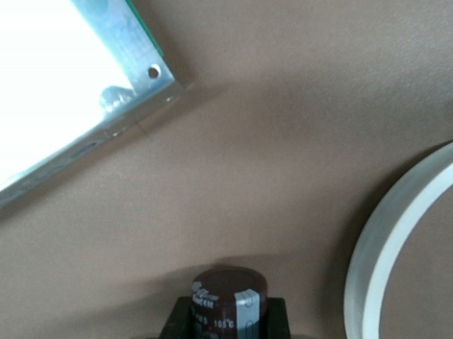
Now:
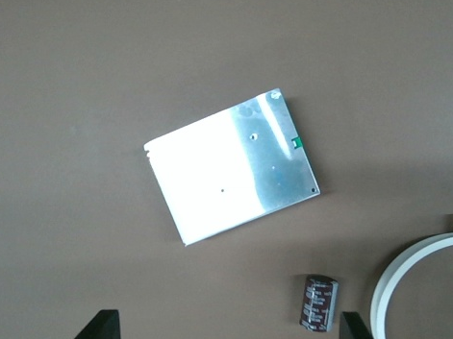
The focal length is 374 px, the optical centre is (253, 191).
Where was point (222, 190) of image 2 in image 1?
out of view
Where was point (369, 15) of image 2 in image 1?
out of view
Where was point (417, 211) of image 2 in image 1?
[408, 99]
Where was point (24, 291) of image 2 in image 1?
out of view
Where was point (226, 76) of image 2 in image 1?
out of view
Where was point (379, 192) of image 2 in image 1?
[323, 70]
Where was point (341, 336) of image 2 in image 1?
on the gripper
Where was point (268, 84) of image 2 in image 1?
out of view
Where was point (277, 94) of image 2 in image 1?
out of view
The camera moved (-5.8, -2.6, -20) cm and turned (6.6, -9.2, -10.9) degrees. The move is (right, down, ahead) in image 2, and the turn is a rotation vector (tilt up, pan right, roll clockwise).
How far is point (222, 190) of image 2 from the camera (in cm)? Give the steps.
Match in image 1: out of view, so can't triangulate
Estimated depth ≈ 32.9 cm
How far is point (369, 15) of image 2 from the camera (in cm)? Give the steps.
Match in image 1: out of view, so can't triangulate
Estimated depth ≈ 34.6 cm
